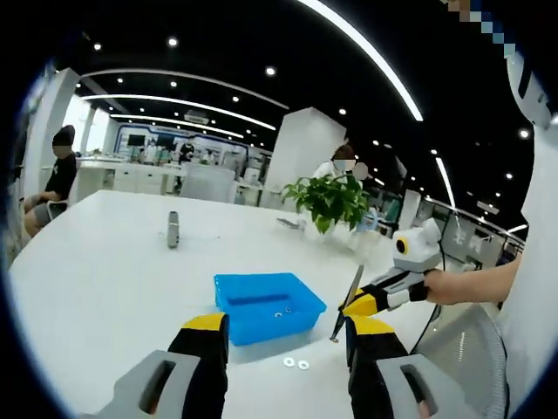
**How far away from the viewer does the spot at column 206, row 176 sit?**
1.44m.

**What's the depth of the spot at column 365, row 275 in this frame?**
0.61m.

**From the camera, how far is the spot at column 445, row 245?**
3.91m.

